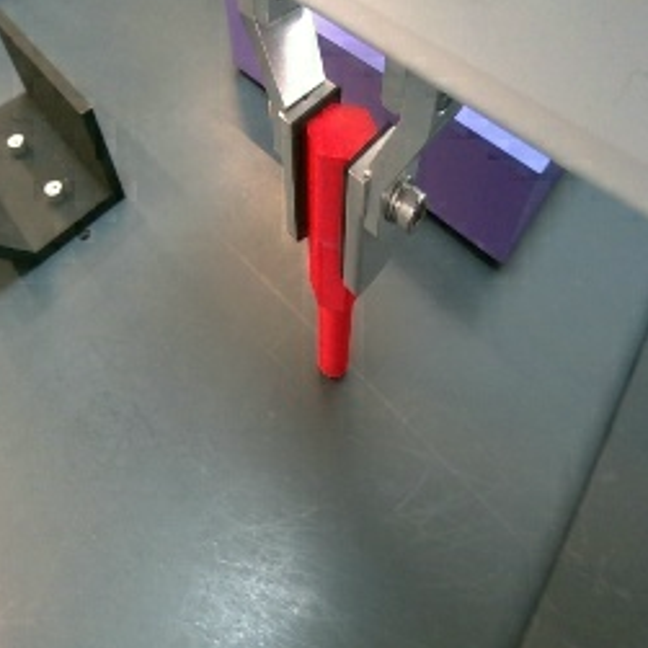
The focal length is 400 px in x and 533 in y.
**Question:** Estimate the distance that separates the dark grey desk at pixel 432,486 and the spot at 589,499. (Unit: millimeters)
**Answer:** 63 millimeters

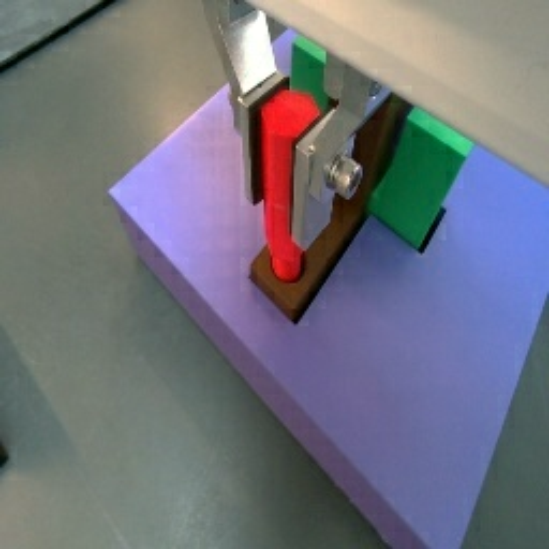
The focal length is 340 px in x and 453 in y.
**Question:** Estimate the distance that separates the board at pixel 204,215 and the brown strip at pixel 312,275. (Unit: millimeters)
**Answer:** 71 millimeters

